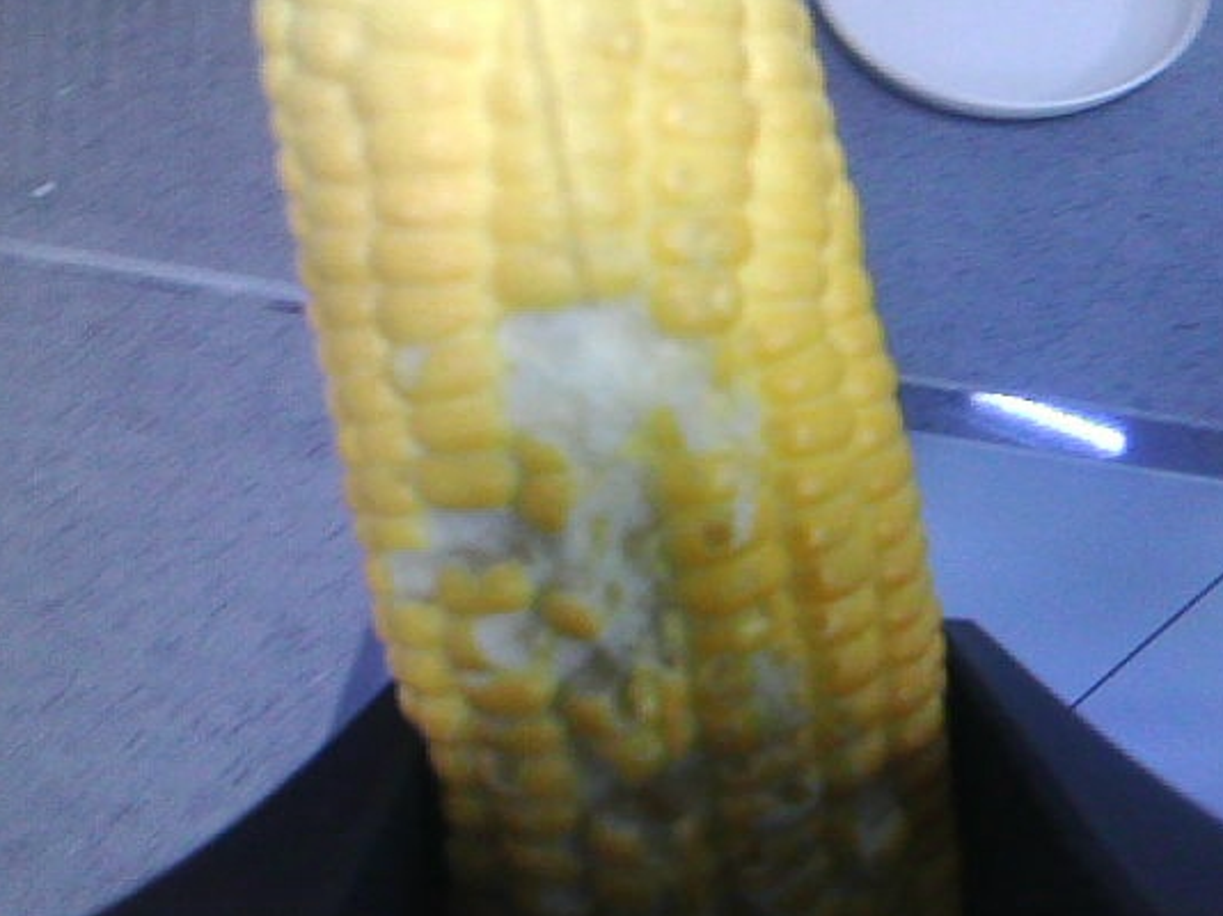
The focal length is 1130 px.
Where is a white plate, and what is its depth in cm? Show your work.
Location: (1011, 19)
Edges: (827, 18), (1203, 18)
Span in pixels = 1203 - 827 = 376 px
Physical span ≈ 18.5 cm
Distance from the camera = focal length * physical span / span in pixels = 1130 * 18.5 / 376 = 55.6 cm
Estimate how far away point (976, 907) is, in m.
0.10
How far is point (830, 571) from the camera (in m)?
0.09
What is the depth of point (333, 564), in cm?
44.2
